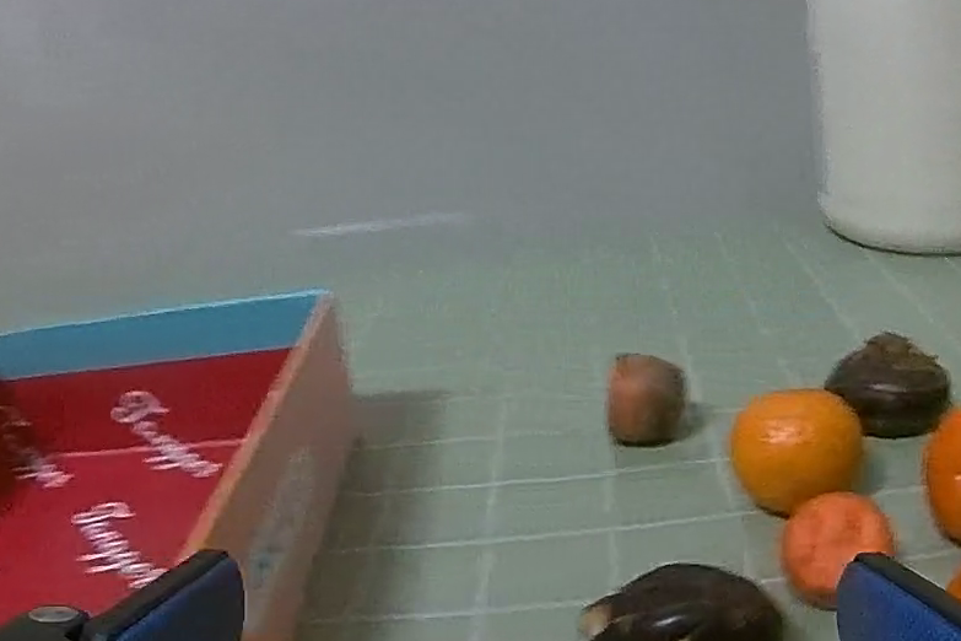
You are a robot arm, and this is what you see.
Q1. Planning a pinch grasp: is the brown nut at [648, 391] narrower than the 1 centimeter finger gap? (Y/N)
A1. N

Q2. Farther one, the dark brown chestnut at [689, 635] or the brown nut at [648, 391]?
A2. The brown nut

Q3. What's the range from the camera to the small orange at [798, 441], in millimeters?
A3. 246 millimeters

